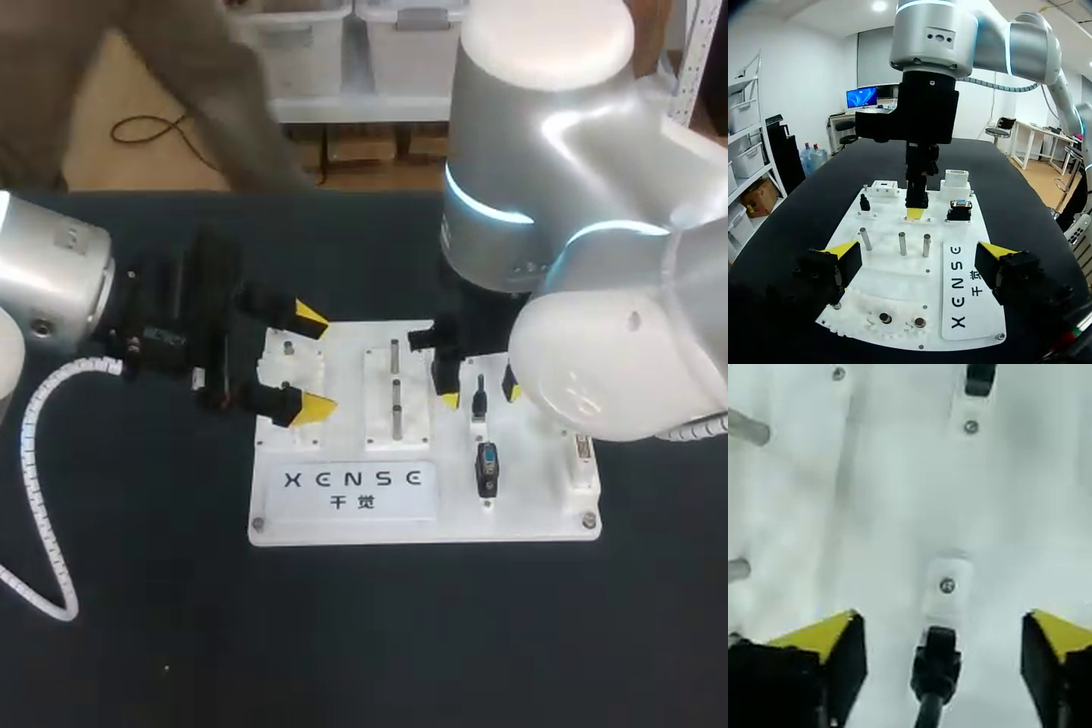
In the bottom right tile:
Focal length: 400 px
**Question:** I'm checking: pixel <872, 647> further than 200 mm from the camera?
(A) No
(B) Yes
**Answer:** (A) No

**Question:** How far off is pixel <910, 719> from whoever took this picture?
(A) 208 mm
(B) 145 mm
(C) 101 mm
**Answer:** (B) 145 mm

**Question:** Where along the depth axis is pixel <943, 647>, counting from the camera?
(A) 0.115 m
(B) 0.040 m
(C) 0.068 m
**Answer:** (A) 0.115 m

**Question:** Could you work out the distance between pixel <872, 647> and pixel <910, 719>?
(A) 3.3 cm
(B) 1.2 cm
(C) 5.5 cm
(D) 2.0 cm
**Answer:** (A) 3.3 cm

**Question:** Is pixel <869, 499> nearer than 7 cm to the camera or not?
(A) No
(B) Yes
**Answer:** (A) No

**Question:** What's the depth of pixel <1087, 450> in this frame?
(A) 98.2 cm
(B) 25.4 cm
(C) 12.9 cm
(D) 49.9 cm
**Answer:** (C) 12.9 cm

